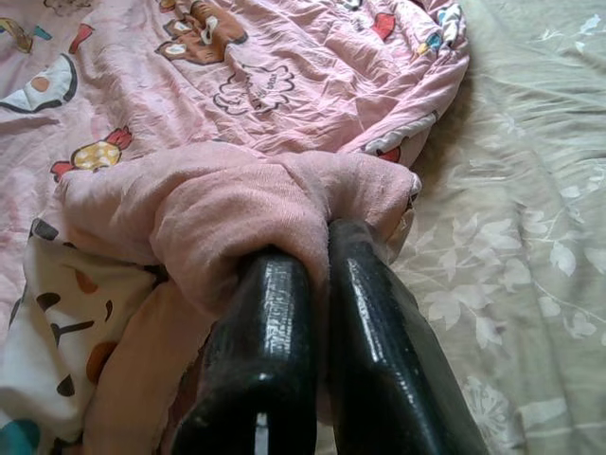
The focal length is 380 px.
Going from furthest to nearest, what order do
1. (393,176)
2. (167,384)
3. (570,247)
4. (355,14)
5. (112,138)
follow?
1. (355,14)
2. (112,138)
3. (570,247)
4. (167,384)
5. (393,176)

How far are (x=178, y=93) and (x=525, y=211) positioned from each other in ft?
1.422

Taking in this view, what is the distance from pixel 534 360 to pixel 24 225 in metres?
0.467

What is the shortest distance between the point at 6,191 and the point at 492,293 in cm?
49.1

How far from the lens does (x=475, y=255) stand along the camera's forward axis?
1.056ft

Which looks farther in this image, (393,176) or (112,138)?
(112,138)

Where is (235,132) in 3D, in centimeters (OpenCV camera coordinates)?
(-7.8, -10.7, 44.9)

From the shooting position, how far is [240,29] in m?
0.592

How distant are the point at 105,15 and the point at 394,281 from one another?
746 millimetres

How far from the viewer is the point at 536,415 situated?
0.242 meters

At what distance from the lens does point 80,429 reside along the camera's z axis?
0.695 ft

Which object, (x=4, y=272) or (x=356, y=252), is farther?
(x=4, y=272)

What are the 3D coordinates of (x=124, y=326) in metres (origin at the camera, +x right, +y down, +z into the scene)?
(-0.106, 0.063, 0.227)

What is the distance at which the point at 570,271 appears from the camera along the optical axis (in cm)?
30.3

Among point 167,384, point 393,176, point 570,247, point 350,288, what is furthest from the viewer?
point 570,247

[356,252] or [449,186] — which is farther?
[449,186]

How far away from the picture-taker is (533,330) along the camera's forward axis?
0.907 ft

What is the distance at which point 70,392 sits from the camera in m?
0.209

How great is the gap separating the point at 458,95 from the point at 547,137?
0.115 meters

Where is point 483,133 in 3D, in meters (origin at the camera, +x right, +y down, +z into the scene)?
(0.205, -0.100, 0.421)

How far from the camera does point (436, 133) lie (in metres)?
0.428

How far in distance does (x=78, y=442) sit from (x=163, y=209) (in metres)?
0.184

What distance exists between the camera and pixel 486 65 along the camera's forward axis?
1.650 feet
